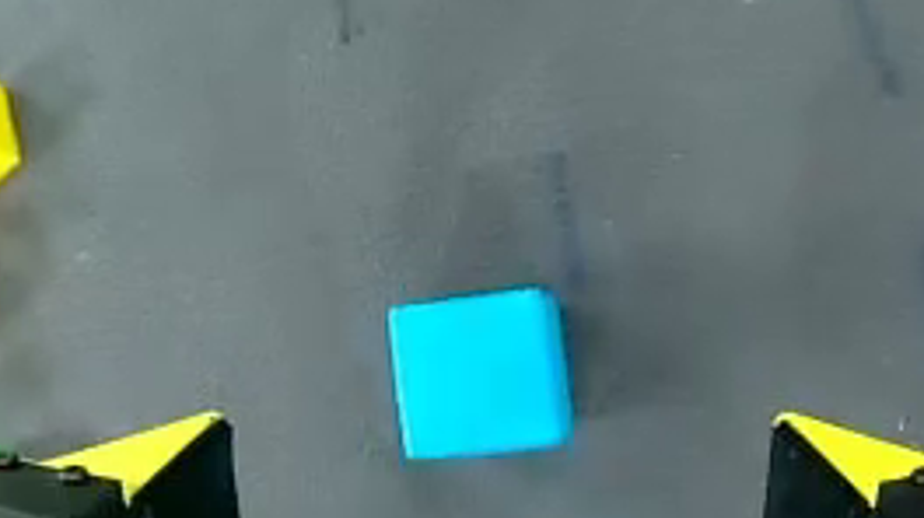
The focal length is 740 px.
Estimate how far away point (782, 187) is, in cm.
16.4
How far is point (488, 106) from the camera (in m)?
0.178
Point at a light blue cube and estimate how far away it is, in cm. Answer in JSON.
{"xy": [477, 358], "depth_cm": 13.6}
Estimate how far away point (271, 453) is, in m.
0.168
